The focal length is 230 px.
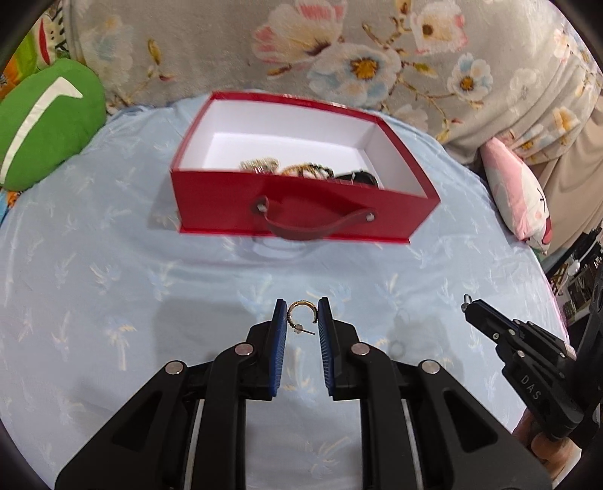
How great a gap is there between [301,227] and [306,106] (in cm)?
25.2

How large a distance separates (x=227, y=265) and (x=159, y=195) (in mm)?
157

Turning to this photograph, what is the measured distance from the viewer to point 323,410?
17.5cm

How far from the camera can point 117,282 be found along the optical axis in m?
0.195

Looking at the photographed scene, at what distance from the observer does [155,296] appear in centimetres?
20.2

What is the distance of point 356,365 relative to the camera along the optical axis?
0.070m

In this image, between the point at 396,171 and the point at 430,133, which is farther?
the point at 430,133

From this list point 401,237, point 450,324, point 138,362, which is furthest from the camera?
point 401,237

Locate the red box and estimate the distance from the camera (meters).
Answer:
(302, 204), 0.246 meters

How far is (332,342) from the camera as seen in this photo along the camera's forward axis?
80 millimetres

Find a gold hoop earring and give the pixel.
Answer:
(300, 314)

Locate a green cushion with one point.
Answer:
(41,121)

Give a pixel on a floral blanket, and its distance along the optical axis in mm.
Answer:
[339,60], 396 mm

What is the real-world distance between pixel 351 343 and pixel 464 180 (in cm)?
69.0

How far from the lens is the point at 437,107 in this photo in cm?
49.3

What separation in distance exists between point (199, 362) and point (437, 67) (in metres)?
0.731

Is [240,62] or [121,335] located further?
[240,62]

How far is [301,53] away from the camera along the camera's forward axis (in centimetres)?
37.4

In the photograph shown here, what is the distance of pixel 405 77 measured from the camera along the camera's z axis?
43.1cm

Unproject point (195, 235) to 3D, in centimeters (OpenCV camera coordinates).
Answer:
(-12.7, -1.1, 25.8)

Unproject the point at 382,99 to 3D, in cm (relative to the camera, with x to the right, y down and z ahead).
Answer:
(21.8, -39.2, 50.9)

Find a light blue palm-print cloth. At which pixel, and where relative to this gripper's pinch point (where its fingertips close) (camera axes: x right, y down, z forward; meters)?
[112,287], offset (-0.208, 0.012, 0.060)
